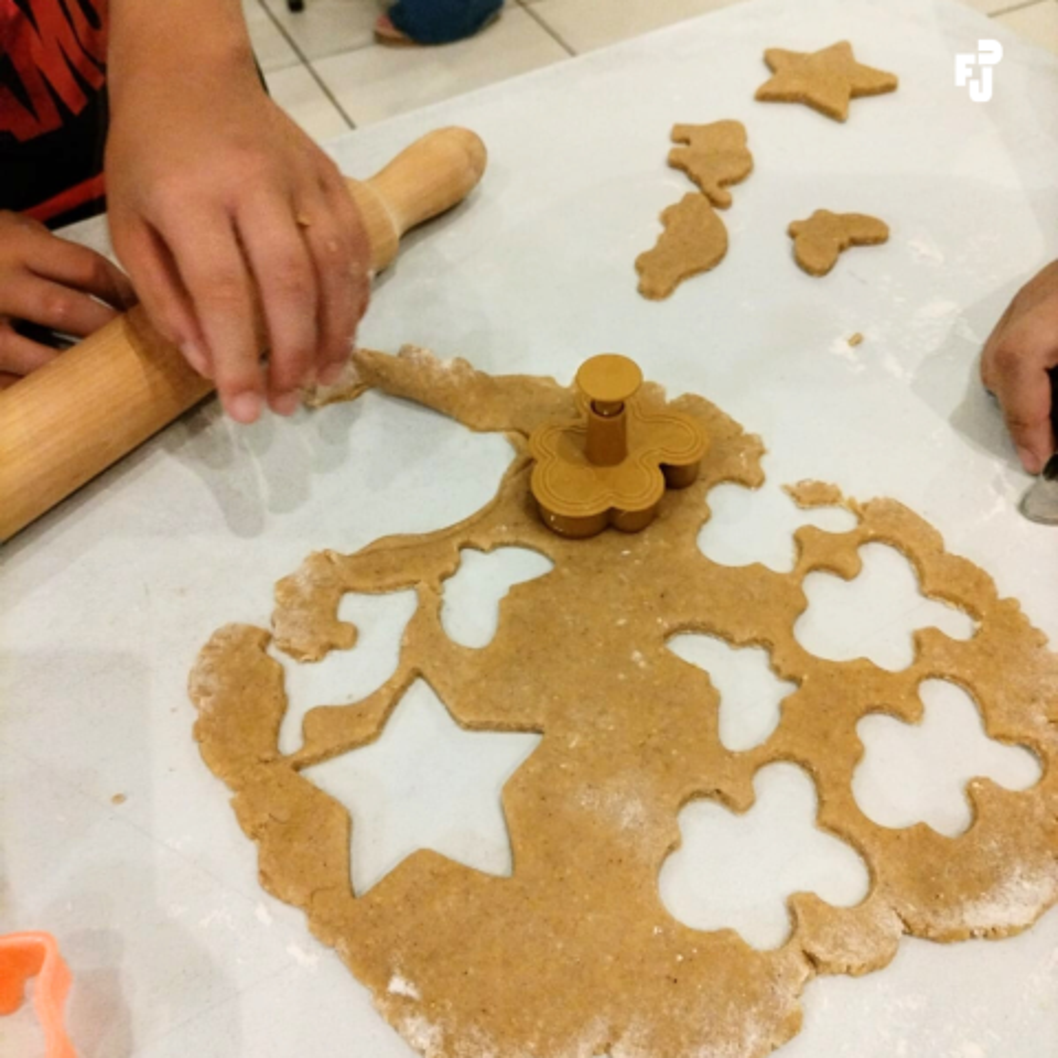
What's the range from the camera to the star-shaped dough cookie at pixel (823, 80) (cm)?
72.4 cm
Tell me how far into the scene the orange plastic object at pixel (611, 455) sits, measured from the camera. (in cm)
54.5 cm
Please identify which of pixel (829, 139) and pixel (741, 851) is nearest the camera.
Pixel (741, 851)
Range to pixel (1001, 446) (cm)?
58.2 cm
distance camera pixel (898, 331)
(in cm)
62.2 cm
